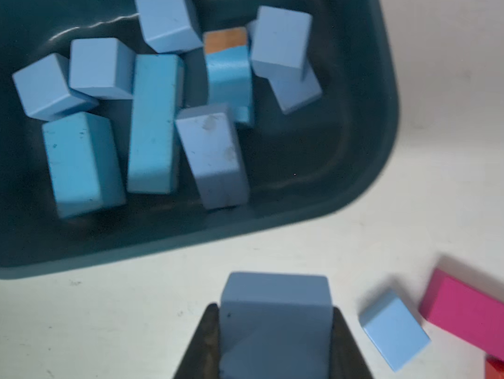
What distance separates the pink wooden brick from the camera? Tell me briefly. 186 mm, roughly.
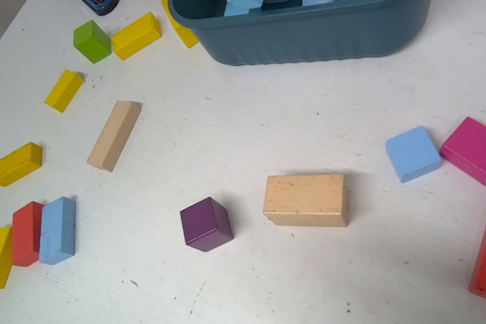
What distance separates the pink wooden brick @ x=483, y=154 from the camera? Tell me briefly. 212 mm, roughly.
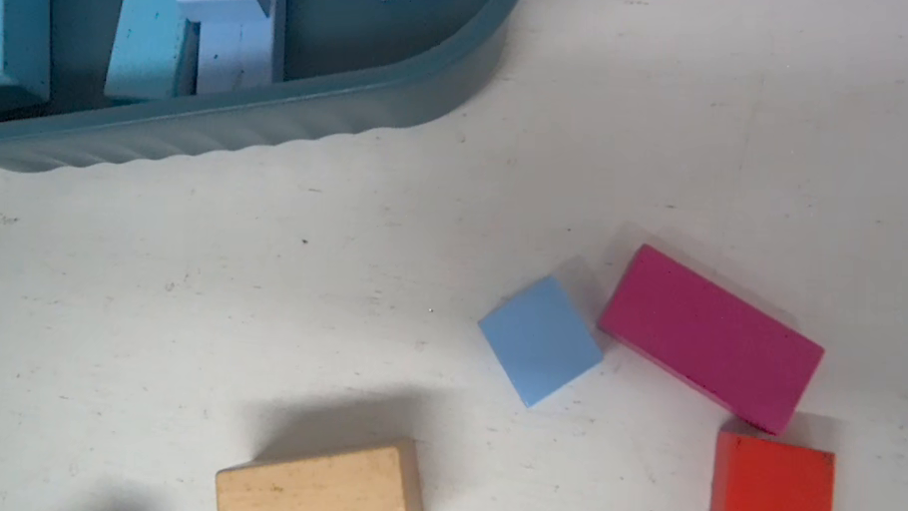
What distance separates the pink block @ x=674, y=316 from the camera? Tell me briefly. 211 mm, roughly.
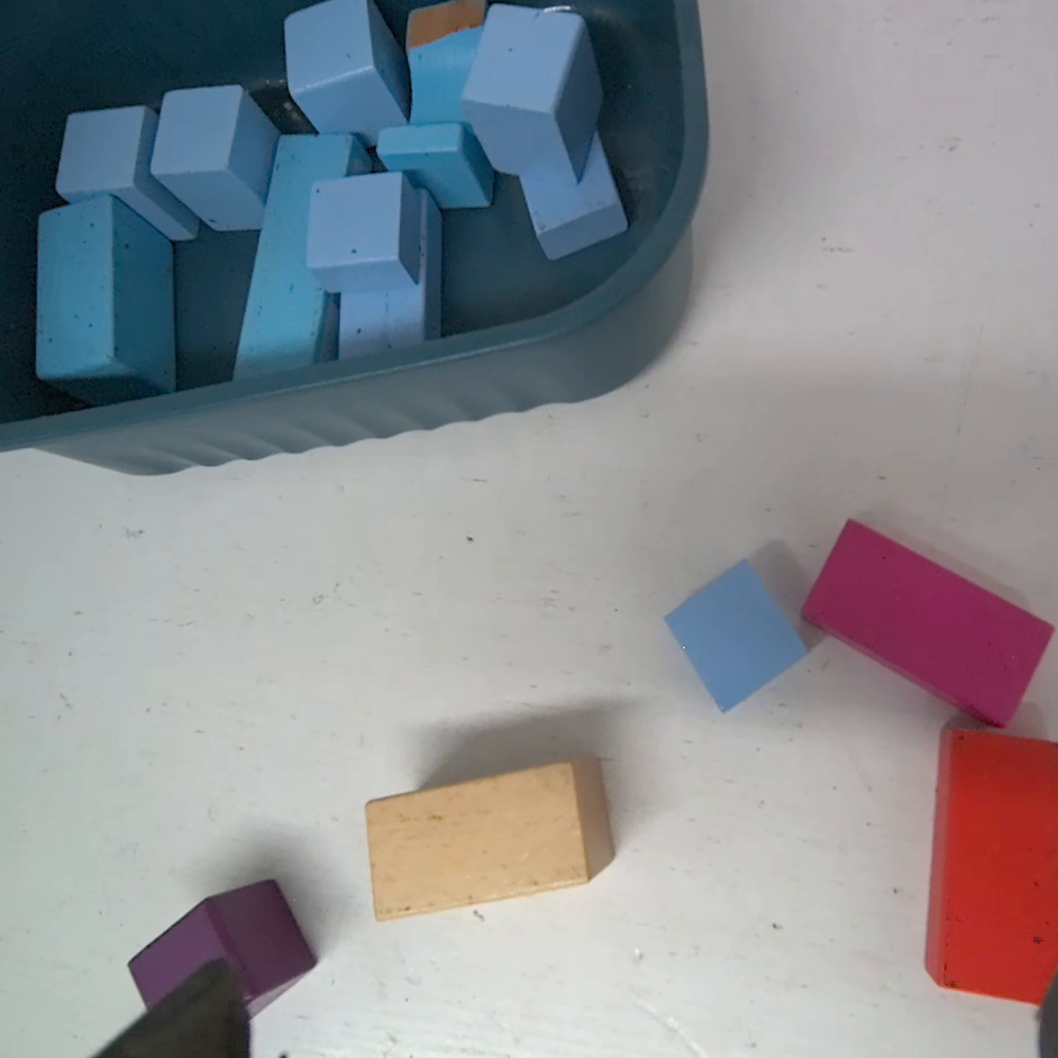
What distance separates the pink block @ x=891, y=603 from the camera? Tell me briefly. 207 mm, roughly.
